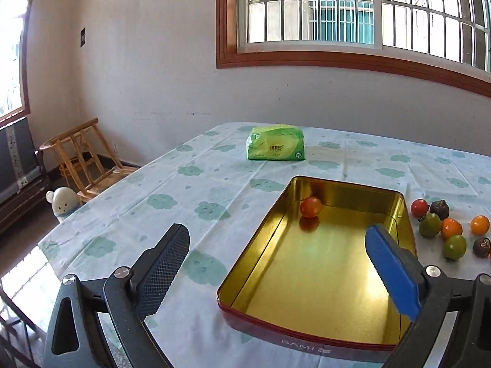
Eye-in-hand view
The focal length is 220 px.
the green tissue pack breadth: 8.1 centimeters
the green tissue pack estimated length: 13.2 centimeters
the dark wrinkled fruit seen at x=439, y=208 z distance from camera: 28.8 centimeters
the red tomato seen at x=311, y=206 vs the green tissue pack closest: the red tomato
